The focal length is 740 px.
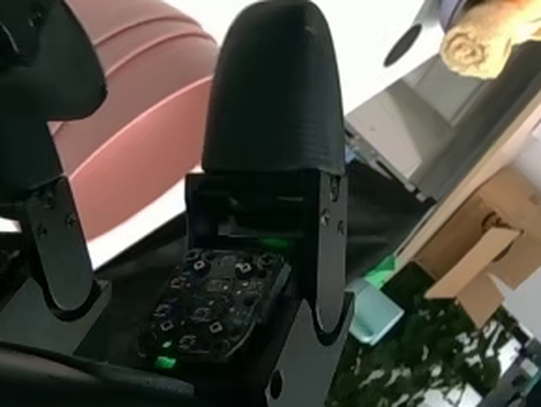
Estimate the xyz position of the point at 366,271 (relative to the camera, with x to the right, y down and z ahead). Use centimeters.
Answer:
(15.4, 11.1, 118.8)

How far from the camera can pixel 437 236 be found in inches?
86.90

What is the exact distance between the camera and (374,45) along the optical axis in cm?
70.7

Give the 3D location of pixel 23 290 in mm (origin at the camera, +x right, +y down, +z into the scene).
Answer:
(-43, 15, 128)

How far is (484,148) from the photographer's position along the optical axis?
6.388ft

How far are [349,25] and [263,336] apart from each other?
0.55 meters

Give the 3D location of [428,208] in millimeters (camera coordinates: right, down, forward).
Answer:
(252, 8, 1187)

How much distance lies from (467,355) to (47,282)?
3.79m

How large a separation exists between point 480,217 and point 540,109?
15.44 inches

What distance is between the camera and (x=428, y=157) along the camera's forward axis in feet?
6.78

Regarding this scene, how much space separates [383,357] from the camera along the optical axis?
3.67m

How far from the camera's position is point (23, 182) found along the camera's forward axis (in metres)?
0.13

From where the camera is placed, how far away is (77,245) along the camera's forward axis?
0.14 meters

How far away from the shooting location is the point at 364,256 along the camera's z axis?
1.17m

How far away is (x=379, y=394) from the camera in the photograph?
365.0 cm
